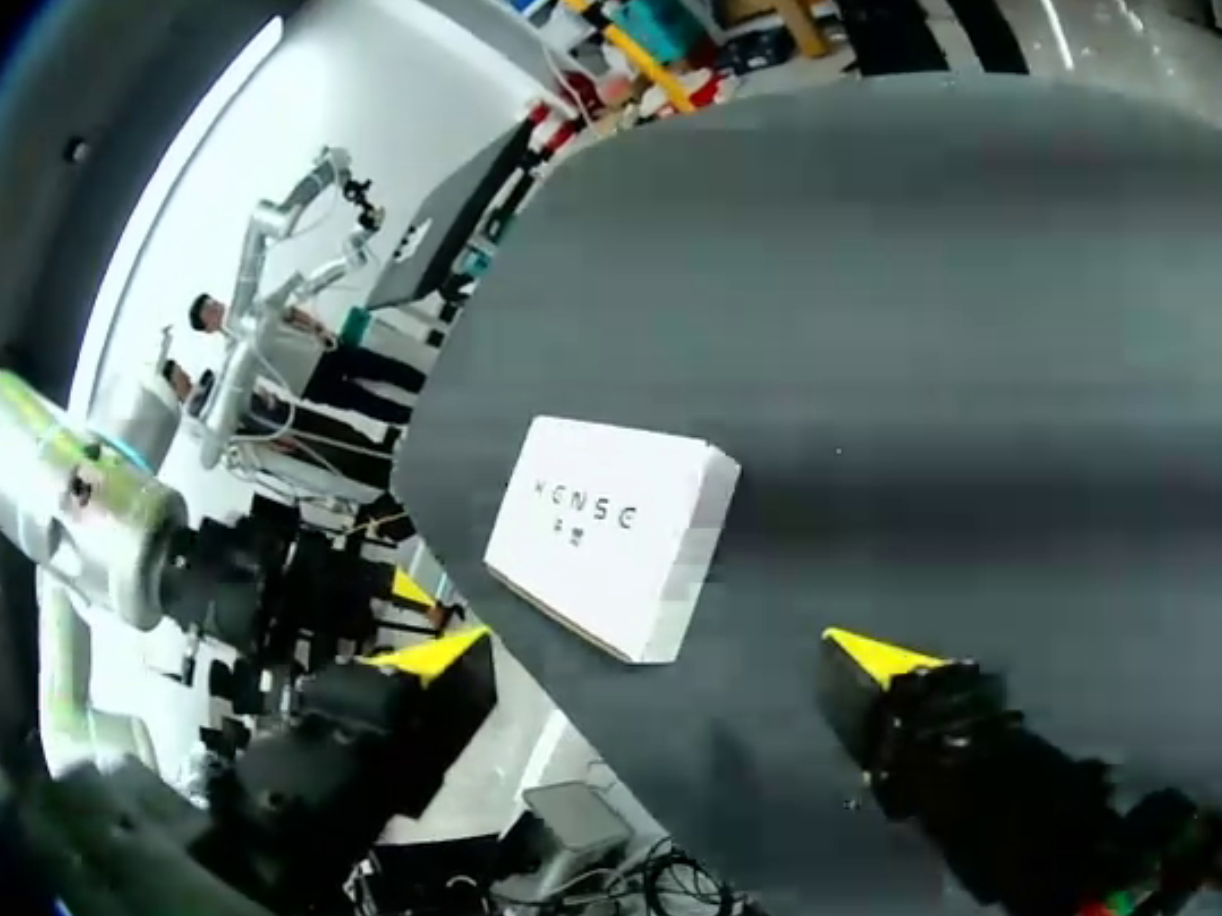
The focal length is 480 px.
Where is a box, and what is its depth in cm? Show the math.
Position in the image: (611, 536)
Edges: (572, 629), (643, 428)
Size in the image = sqrt((643 - 572)^2 + (629 - 428)^2) = 213 px
True size: about 15.2 cm
Distance from the camera = focal length * true size / size in the image = 480 * 15.2 / 213 = 34.3 cm
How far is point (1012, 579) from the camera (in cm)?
18.7
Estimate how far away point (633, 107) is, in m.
2.116
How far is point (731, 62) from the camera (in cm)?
184.2
